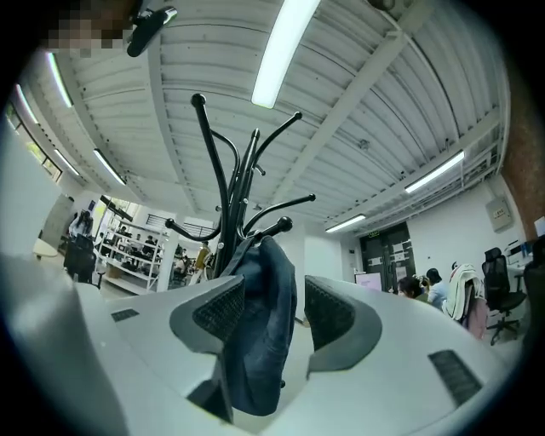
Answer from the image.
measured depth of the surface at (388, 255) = 3.04 m
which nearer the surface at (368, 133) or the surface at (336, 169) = the surface at (368, 133)
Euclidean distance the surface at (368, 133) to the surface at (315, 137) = 0.74 m
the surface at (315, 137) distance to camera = 1.45 m
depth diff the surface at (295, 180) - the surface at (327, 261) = -1.43 m
